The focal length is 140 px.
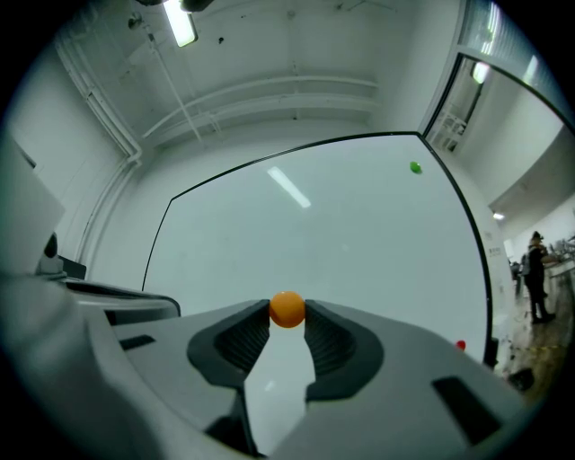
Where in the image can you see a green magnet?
[415, 167]

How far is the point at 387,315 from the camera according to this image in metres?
0.17

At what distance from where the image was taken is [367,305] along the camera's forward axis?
0.18 metres

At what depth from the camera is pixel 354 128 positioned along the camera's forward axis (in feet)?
5.06

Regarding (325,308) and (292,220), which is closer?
(325,308)

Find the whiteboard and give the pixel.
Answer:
(315, 234)

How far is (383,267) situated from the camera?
0.20m

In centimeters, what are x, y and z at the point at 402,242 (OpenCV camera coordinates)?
(20.3, 2.1, 20.2)

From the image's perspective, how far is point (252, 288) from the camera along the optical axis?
10.46 inches

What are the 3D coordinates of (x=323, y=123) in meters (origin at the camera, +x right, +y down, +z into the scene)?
(0.502, -1.540, 1.623)

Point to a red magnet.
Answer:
(461, 346)

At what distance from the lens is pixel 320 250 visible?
252 millimetres

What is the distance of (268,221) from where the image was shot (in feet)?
1.06

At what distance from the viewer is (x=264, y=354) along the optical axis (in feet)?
0.64

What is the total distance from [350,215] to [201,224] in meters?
0.46

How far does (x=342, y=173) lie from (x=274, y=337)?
380mm

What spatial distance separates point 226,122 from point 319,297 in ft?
8.55

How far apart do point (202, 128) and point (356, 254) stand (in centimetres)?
280.3

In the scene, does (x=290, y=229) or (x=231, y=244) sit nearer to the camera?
(x=290, y=229)

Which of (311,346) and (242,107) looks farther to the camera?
(242,107)
